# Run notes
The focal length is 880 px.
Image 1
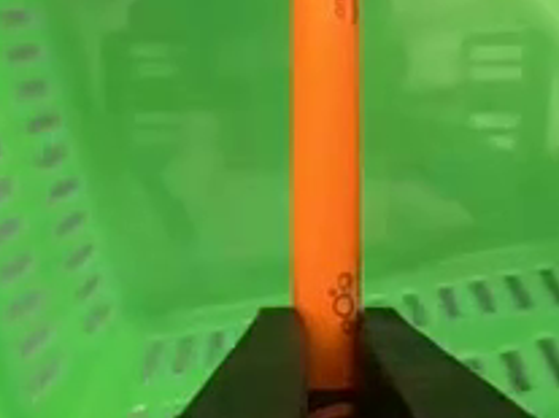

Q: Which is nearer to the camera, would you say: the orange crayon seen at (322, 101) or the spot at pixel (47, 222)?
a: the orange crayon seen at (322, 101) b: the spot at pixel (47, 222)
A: a
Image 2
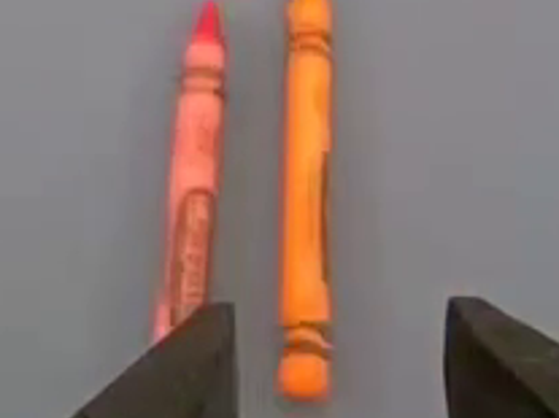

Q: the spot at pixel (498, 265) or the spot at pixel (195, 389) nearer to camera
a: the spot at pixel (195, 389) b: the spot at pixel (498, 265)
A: a
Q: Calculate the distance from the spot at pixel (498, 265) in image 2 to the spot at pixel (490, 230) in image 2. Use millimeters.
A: 7 mm
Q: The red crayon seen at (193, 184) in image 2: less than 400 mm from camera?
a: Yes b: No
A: a
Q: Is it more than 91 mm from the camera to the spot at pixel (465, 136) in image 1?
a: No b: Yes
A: b
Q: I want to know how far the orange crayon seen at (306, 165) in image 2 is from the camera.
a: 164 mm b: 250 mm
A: a
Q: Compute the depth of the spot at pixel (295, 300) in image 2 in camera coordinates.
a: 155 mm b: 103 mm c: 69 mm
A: a
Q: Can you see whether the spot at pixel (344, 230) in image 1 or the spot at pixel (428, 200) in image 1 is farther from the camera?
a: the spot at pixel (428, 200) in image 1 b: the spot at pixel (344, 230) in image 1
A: a
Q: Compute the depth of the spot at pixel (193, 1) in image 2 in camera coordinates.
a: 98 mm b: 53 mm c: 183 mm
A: c
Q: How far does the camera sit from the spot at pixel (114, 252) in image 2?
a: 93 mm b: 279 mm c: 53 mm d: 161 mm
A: d
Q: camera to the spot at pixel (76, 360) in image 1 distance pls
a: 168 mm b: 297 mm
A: a
